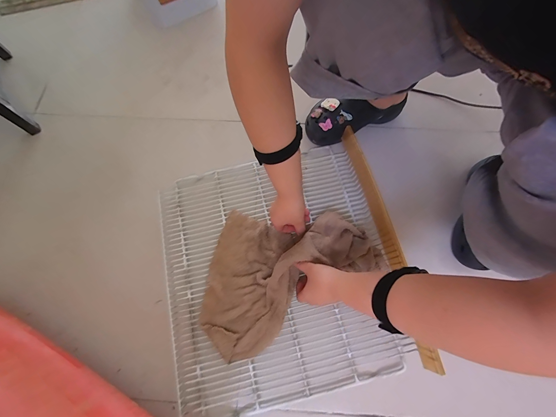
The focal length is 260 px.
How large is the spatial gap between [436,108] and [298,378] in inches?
25.76

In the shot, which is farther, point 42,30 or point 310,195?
point 42,30

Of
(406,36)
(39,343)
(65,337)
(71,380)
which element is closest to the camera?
(406,36)

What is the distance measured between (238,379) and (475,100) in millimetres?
837

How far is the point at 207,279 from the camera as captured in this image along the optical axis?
1.654 feet

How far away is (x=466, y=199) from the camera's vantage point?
0.375 metres

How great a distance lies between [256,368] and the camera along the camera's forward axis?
461 millimetres

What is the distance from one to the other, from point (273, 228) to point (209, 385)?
0.305 m

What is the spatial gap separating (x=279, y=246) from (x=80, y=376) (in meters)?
0.373

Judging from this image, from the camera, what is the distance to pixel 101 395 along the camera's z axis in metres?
0.387

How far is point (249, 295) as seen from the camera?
0.492 meters

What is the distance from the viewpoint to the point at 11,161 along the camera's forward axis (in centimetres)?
63.2

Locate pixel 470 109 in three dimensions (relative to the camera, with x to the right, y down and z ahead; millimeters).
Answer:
(449, -232, 600)

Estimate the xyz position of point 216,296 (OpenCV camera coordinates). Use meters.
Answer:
(-0.117, 0.167, 0.489)

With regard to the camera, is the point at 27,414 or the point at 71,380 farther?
the point at 71,380

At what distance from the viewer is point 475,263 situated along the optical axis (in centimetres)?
49.5

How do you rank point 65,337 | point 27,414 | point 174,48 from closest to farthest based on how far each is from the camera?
point 27,414 < point 65,337 < point 174,48

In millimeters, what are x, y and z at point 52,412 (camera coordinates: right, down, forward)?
(-275, 249, 313)

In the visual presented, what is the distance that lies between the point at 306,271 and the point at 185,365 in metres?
0.277

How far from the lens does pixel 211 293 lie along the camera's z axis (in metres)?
0.490

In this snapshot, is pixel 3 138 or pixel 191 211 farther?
pixel 3 138

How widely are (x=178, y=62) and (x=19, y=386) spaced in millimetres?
729

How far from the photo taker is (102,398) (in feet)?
1.260
